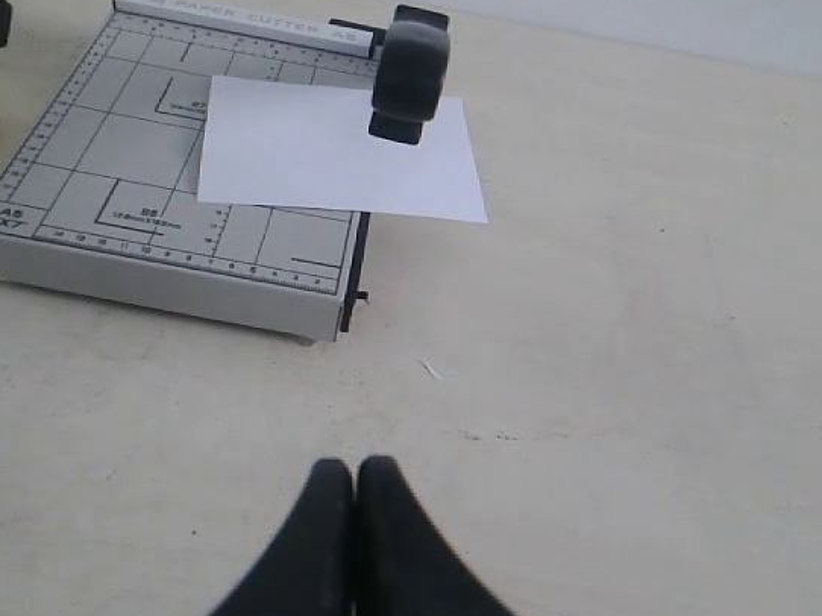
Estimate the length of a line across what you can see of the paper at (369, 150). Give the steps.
Physical size ≈ 15.0 cm
Opposite edges: (204, 138), (474, 158)
Size in the image = √((474 − 204)² + (158 − 138)²) = 271 px
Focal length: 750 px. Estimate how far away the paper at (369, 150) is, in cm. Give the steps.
Distance from the camera = focal length × physical size ÷ size in the image = 750 × 15.0 ÷ 271 = 41.5 cm
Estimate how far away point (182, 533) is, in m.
0.301
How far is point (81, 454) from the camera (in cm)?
31.8
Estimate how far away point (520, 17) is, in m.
0.611
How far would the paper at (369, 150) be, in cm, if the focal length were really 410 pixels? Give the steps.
Distance from the camera = focal length × physical size ÷ size in the image = 410 × 15.0 ÷ 271 = 22.7 cm
